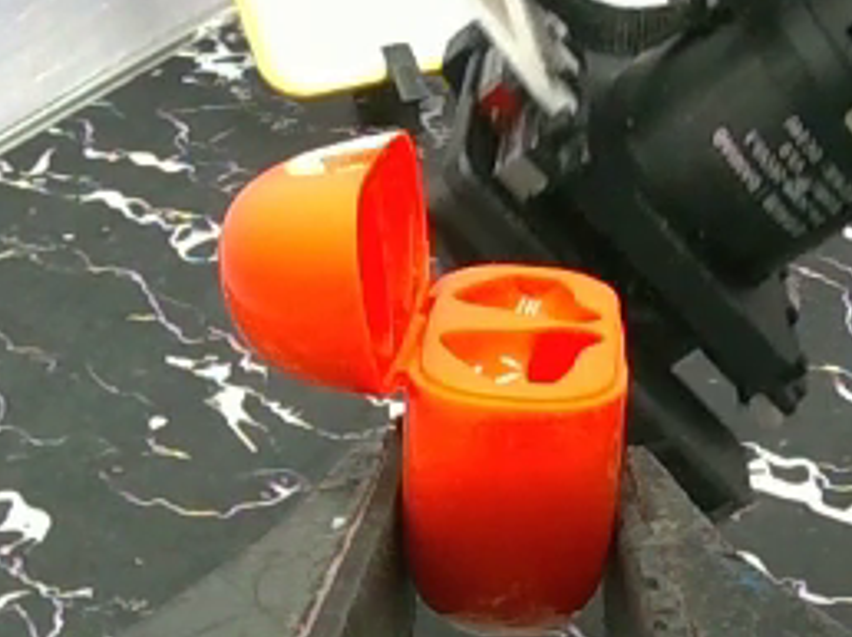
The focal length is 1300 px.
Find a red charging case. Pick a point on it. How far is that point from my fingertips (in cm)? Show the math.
Where the fingertips would meet: at (508, 480), depth ≈ 14.9 cm
Red charging case: at (500, 358), depth ≈ 12.6 cm
Forward = object depth − fingertip depth = 12.6 − 14.9 = -2.3 cm
Right of the fingertips ≈ -0.1 cm
Down from the fingertips ≈ -1.5 cm
Total distance = √(forward² + right² + down²) = √((-2.3)² + (-0.1)² + (-1.5)²) = 2.7 cm
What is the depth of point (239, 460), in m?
0.429
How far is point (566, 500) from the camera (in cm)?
11.6
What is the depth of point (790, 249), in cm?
27.2
